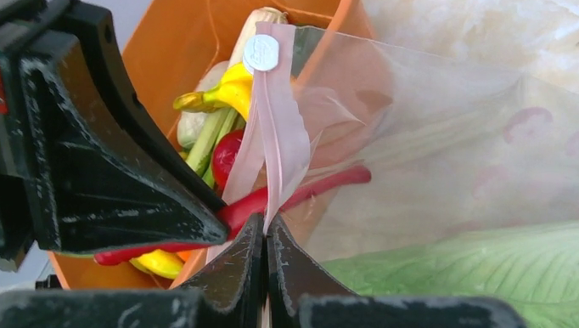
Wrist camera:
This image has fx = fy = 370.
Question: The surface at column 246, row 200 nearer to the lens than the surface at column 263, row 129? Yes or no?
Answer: No

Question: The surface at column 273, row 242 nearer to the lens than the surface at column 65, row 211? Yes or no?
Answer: Yes

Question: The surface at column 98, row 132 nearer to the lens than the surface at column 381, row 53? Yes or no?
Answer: Yes

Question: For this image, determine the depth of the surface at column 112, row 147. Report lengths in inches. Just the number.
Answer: 5.4

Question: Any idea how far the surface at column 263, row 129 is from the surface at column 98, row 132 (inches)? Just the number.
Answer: 2.6

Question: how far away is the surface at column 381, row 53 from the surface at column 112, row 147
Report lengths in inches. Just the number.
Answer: 10.9

